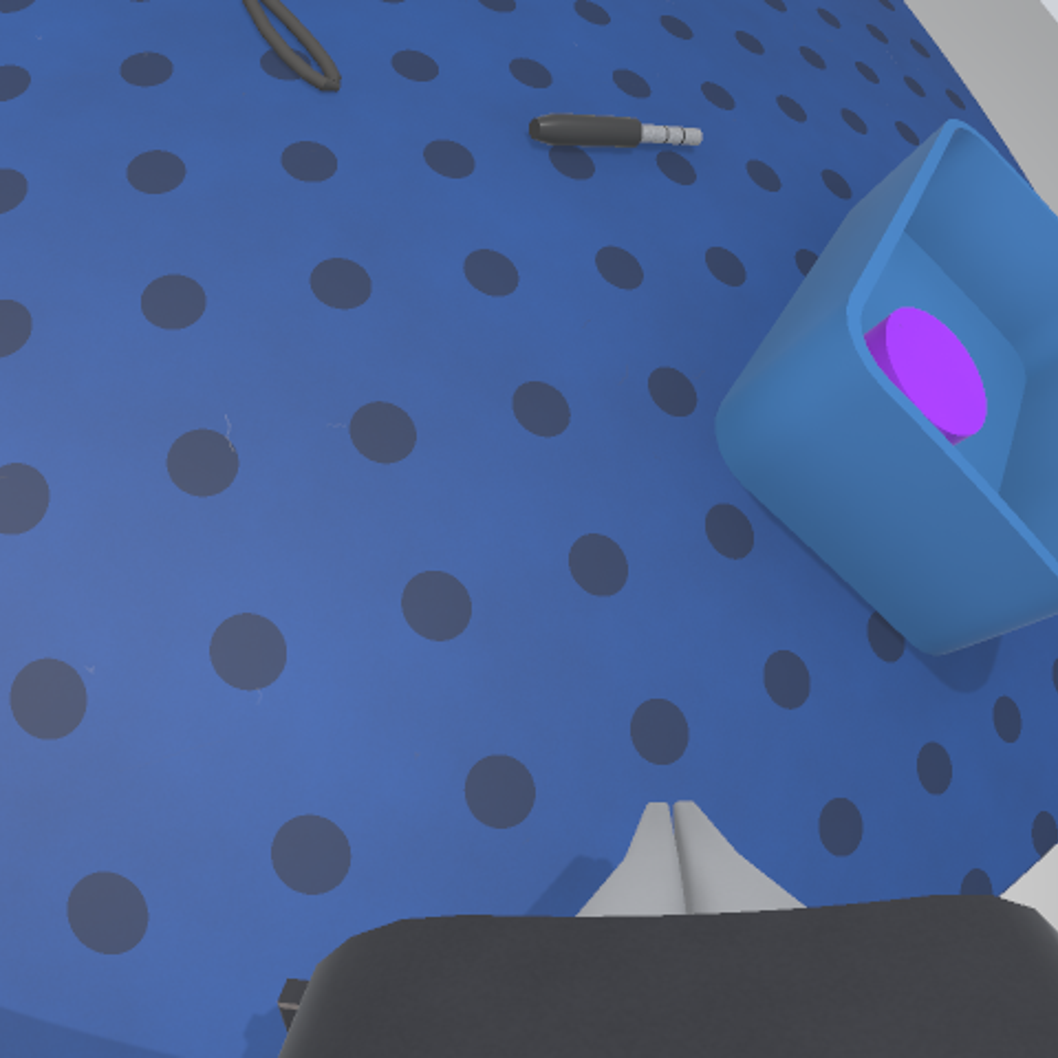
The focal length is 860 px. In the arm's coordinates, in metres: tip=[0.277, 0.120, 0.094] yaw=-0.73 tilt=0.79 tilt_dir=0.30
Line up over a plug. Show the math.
Plug: pixel (607, 131)
Where the gripper would land, going straight down: (585, 821)
Error right in the image ≈ 0.004 m
Error up in the image ≈ 0.210 m
Image right, in the arm's axes = (cos(yaw), sin(yaw)) = (cos(-0.73), sin(-0.73)) = (0.745, -0.667)
Image up, in the arm's axes = (-sin(yaw), cos(yaw)) = (0.667, 0.745)
Move = error right * image right + error up * image up = 0.004 * (0.745, -0.667) + 0.210 * (0.667, 0.745) = (0.143, 0.154) m
Target = tip + move = (0.277, 0.120) + (0.143, 0.154) = (0.420, 0.274) m
Distance to move = sqrt(0.143^2 + 0.154^2) = 0.210 m
Lined up to begin with (within 0.02 m)? 0.210 >= 0.02, so no
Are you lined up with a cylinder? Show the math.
Cylinder: pixel (931, 371)
Where the gripper would land, going straight down: (585, 821)
Error right in the image ≈ 0.109 m
Error up in the image ≈ 0.136 m
Image right, in the arm's axes = (cos(yaw), sin(yaw)) = (cos(-0.73), sin(-0.73)) = (0.745, -0.667)
Image up, in the arm's axes = (-sin(yaw), cos(yaw)) = (0.667, 0.745)
Move = error right * image right + error up * image up = 0.109 * (0.745, -0.667) + 0.136 * (0.667, 0.745) = (0.172, 0.029) m
Target = tip + move = (0.277, 0.120) + (0.172, 0.029) = (0.449, 0.149) m
Distance to move = sqrt(0.172^2 + 0.029^2) = 0.174 m
Lined up (within 0.02 m)? 0.174 >= 0.02, so no
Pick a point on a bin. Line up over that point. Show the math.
Bin: pixel (880, 450)
Where the gripper would land, going straight down: (585, 821)
Error right in the image ≈ 0.061 m
Error up in the image ≈ 0.087 m
Image right, in the arm's axes = (cos(yaw), sin(yaw)) = (cos(-0.73), sin(-0.73)) = (0.745, -0.667)
Image up, in the arm's axes = (-sin(yaw), cos(yaw)) = (0.667, 0.745)
Move = error right * image right + error up * image up = 0.061 * (0.745, -0.667) + 0.087 * (0.667, 0.745) = (0.103, 0.024) m
Target = tip + move = (0.277, 0.120) + (0.103, 0.024) = (0.380, 0.144) m
Distance to move = sqrt(0.103^2 + 0.024^2) = 0.106 m
Lined up to begin with (within 0.02 m)? 0.106 >= 0.02, so no
